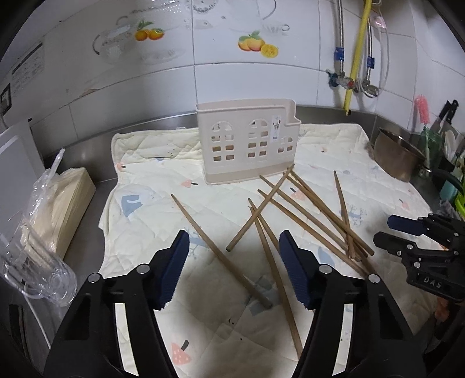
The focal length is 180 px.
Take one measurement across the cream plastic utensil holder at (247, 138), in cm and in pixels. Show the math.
Actual size ≈ 15.5 cm
Edges: (246, 99), (255, 178)
Size in pixels = √((255 - 246)² + (178 - 99)²) = 80 px
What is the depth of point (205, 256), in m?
0.218
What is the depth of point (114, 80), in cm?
27.6
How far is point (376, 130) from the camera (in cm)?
50.3
